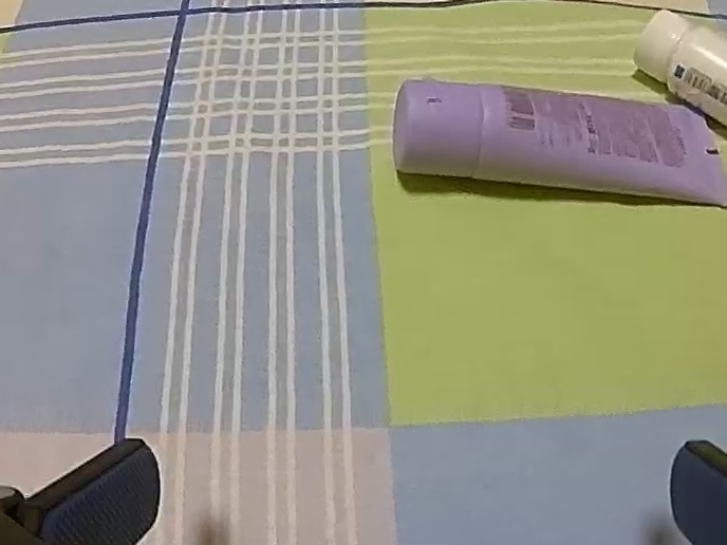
Quick one: depth of the soft lilac plastic tube? Report lengths in mm.
228 mm.
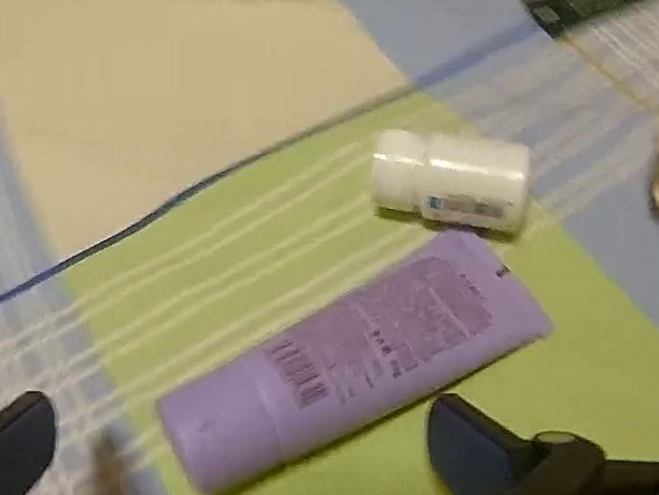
Quick one: depth of the soft lilac plastic tube? Report lengths in mm.
177 mm.
